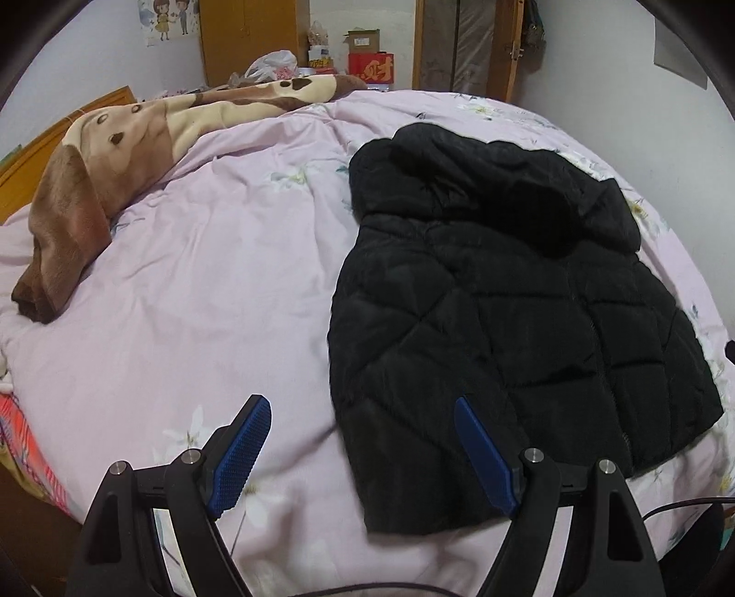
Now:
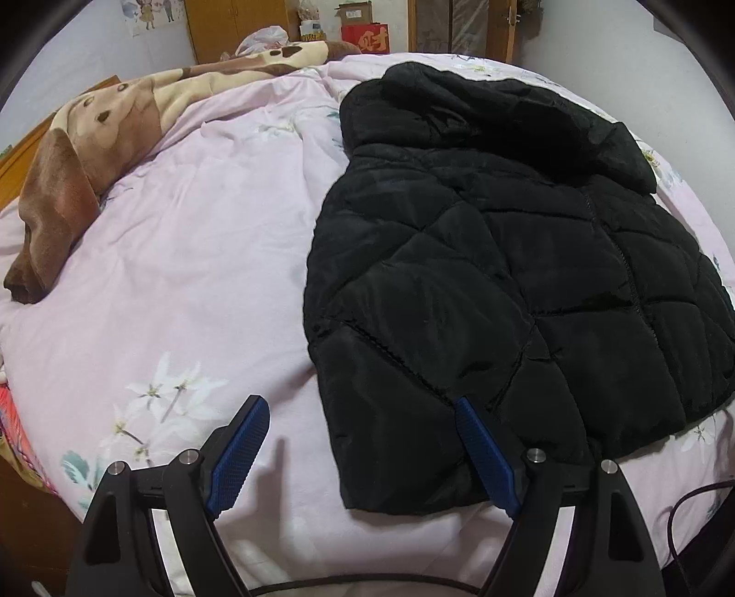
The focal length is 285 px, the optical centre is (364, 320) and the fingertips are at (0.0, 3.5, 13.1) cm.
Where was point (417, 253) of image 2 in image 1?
[419, 342]
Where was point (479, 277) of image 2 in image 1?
[466, 360]
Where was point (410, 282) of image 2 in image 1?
[415, 365]
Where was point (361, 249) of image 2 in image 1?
[375, 336]
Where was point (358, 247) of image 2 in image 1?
[372, 334]
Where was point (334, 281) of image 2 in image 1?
[354, 362]
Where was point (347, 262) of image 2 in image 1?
[365, 348]
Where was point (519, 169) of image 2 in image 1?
[510, 244]
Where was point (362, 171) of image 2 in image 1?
[371, 250]
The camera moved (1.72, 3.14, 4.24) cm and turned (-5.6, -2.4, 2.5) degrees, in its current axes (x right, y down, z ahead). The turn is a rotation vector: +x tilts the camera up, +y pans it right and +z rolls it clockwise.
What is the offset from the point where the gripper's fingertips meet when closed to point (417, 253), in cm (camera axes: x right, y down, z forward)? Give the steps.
Same point in image 1: (419, 342)
Lens distortion: small
Without the rotation = (419, 342) rotated by (5.6, 2.4, -2.5) degrees = (432, 311)
Shift in y = 311 - 253 = 58 px
Pixels from centre = 311 - 320 = -9 px
Depth = (focal length * move down - pixels from centre * move ahead) / shift = (285 * 3.14 - (-9) * 4.24) / 58 = (894.9 - (-38.16)) / 58 = 933.06 / 58 = 16.1 cm
Right of the camera ≈ 3.1 cm
Down from the camera ≈ -3.9 cm
Offset = (right, down, depth) - fingertips = (3.1, -3.9, 16.1) - (0.0, 3.5, 13.1) = (3.1, -7.4, 3.0) cm
Between the fingers? no
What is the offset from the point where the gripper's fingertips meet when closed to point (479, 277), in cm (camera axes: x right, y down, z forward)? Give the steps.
Same point in image 1: (466, 360)
Lens distortion: too large to triangulate
Estimated depth ≈ 14.4 cm
Right of the camera ≈ 6.2 cm
Down from the camera ≈ -2.4 cm
Offset = (right, down, depth) - fingertips = (6.2, -2.4, 14.4) - (0.0, 3.5, 13.1) = (6.2, -5.9, 1.3) cm
Between the fingers? no
